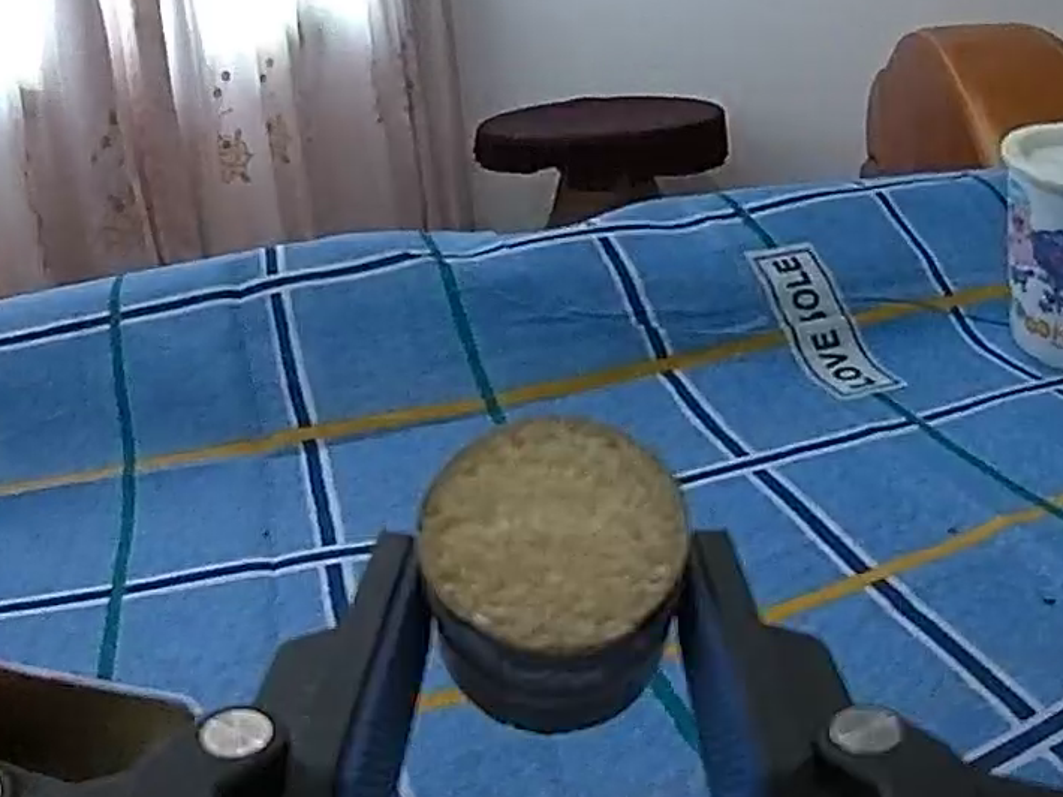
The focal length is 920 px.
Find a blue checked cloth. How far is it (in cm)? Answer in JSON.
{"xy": [148, 477], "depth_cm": 34.4}
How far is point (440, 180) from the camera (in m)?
2.46
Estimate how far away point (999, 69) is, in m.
1.27
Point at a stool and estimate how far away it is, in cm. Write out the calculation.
Pixel: (616, 144)
Edges: (506, 172), (727, 135)
Apparent size = sqrt((727 - 506)**2 + (172 - 135)**2) = 224 px
Physical size ~ 52.1 cm
Depth = focal length * physical size / apparent size = 920 * 52.1 / 224 = 214.0 cm
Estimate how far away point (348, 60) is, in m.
2.06
